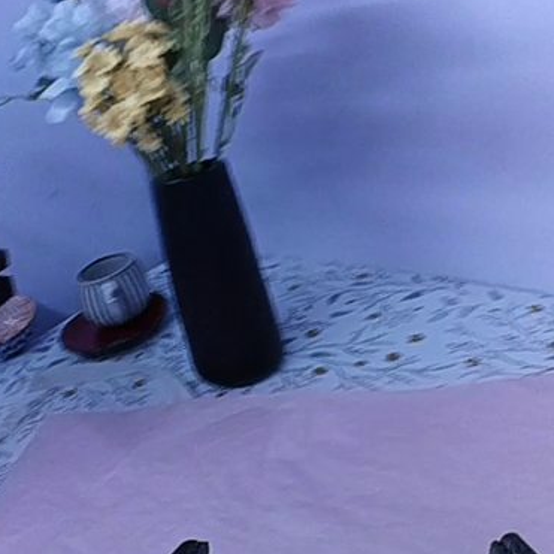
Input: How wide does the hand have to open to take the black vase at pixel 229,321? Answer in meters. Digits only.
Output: 0.081
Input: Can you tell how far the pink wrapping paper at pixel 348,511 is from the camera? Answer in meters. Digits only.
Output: 0.343
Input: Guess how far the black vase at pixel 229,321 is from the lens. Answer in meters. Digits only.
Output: 0.461
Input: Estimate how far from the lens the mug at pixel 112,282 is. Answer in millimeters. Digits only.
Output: 583
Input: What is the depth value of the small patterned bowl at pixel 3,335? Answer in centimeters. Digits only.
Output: 60.0
